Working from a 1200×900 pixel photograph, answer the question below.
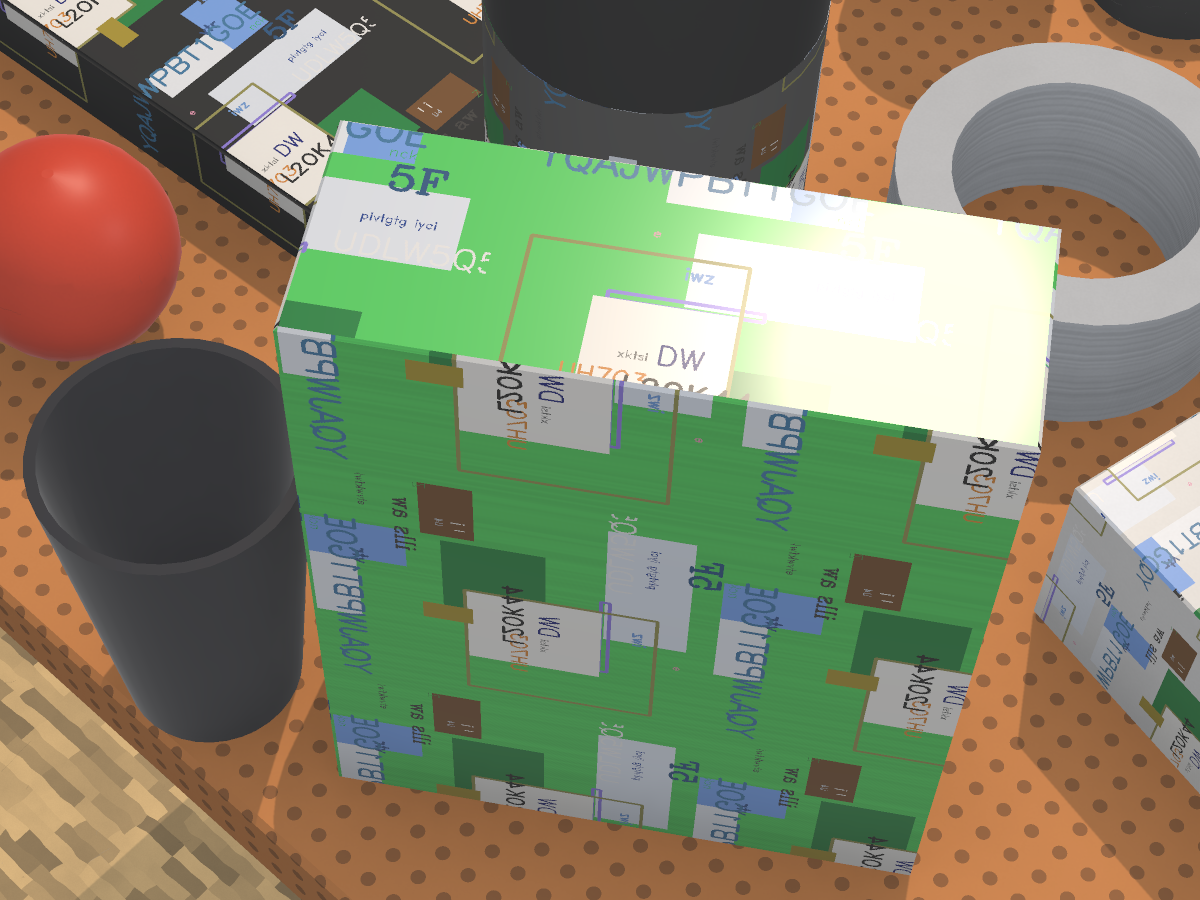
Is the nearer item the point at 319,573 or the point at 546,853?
the point at 319,573

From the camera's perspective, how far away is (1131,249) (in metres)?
0.764

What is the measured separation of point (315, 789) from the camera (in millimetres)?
653

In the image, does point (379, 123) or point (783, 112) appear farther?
point (379, 123)

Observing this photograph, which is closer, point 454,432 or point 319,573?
point 454,432

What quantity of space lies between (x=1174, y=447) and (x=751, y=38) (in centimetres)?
16.7

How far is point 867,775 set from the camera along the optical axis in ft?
1.968

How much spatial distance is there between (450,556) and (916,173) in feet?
0.774

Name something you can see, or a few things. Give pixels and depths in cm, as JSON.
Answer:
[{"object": "cup", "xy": [177, 494], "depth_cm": 64.7}]

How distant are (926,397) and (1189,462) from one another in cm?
18.3

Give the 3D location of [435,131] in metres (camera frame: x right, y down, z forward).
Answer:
(-0.051, -0.098, 0.747)

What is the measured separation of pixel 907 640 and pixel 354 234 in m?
0.154

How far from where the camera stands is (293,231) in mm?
744

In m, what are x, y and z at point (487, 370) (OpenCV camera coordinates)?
(-0.023, -0.016, 0.487)

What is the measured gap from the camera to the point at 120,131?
0.780 m

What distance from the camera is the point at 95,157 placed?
2.275 ft

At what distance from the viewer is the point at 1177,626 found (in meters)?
0.625

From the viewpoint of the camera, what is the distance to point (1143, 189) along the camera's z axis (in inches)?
29.90
